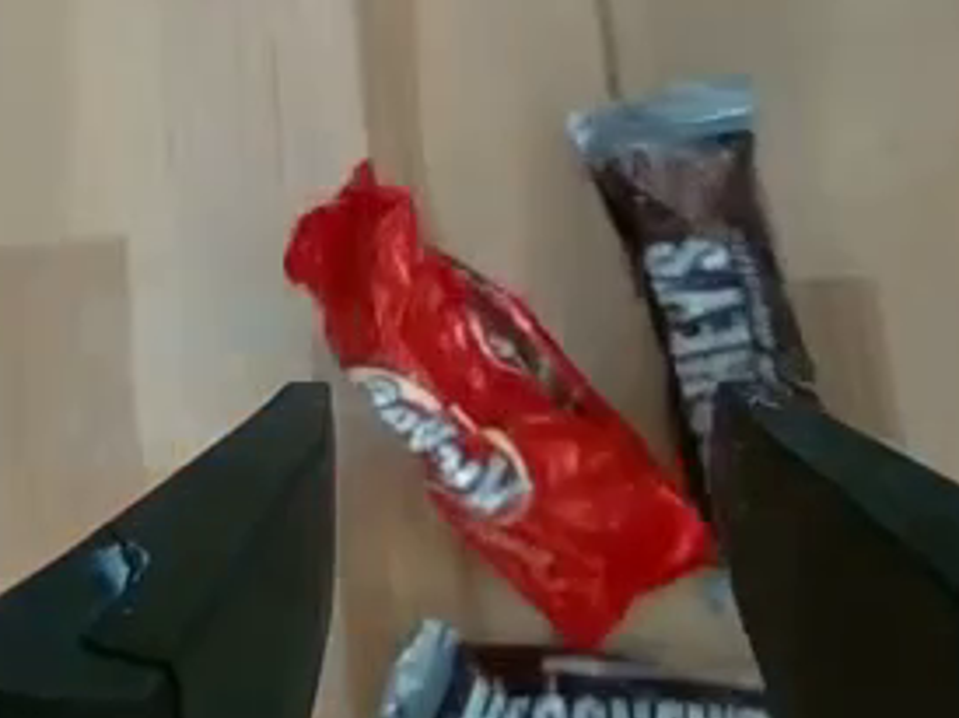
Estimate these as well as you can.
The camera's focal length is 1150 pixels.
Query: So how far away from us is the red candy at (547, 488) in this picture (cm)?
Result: Depth: 17.7 cm.
